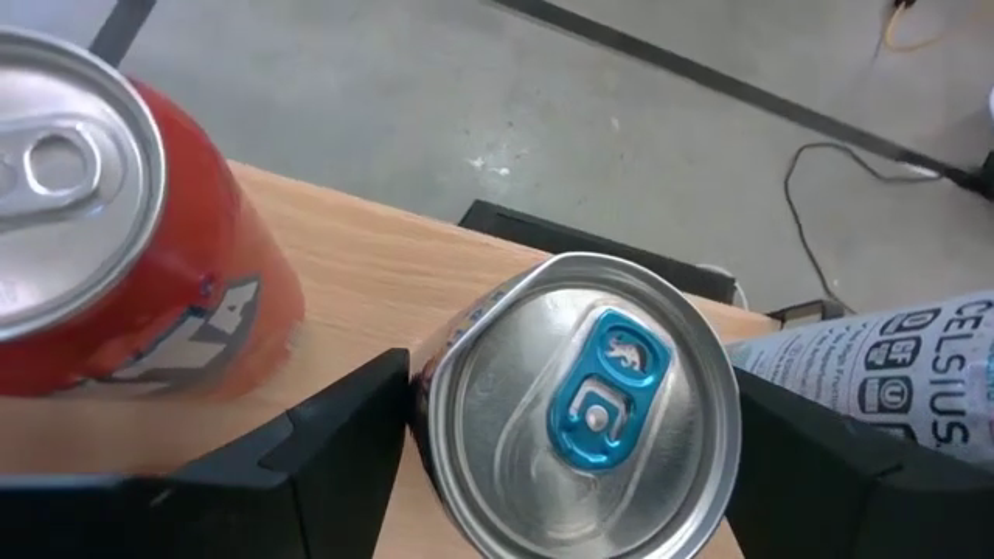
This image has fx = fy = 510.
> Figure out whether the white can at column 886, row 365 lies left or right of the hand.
Right.
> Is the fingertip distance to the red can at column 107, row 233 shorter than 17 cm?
Yes.
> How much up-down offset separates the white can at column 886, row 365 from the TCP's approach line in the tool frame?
0.7 cm up.
